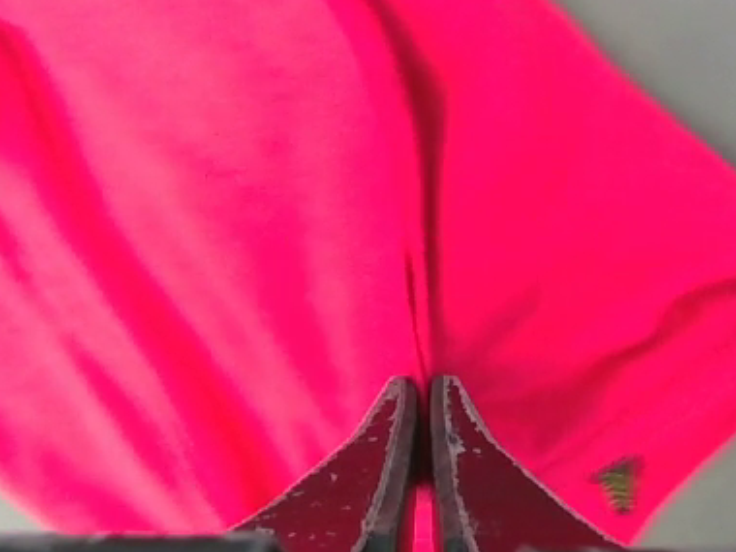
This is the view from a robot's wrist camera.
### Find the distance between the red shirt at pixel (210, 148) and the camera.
About 20.4 cm from the camera.

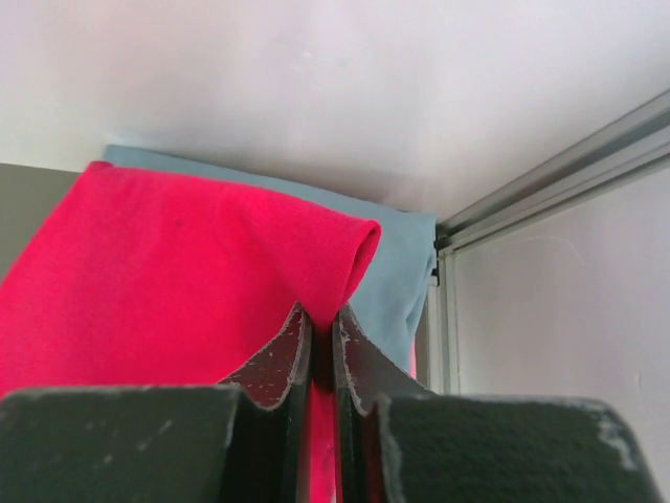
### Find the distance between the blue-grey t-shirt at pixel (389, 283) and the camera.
About 28.2 cm from the camera.

